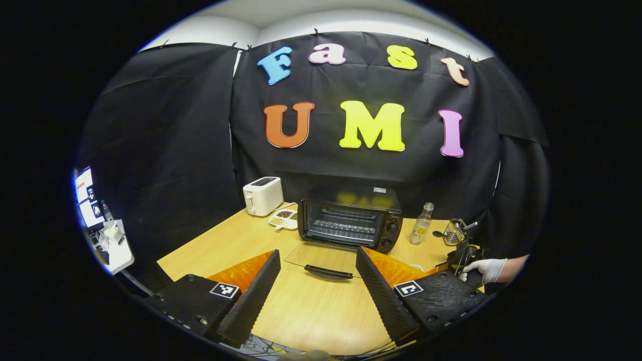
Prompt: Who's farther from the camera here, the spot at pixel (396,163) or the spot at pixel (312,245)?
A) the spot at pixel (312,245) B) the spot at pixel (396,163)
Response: B

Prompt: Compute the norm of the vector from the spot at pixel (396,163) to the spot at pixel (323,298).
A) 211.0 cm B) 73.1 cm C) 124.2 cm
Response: B

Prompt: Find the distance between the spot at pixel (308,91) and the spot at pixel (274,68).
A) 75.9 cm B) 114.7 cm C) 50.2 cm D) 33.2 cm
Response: D

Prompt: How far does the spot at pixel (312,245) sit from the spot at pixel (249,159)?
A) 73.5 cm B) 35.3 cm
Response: A

